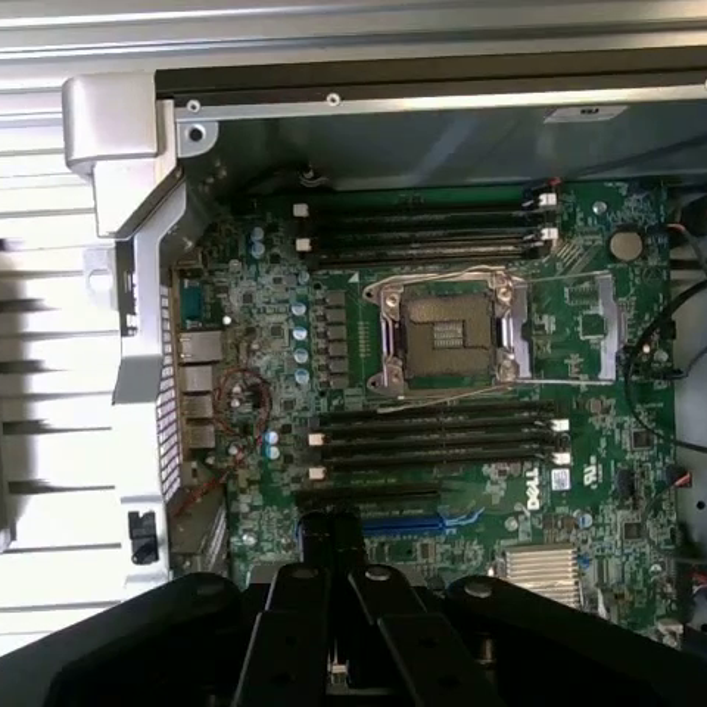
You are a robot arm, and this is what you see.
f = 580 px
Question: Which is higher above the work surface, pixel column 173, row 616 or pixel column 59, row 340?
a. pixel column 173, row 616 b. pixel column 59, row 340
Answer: a.

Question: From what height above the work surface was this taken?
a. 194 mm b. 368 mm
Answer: b.

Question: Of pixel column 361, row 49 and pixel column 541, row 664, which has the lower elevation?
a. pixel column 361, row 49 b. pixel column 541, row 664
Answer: a.

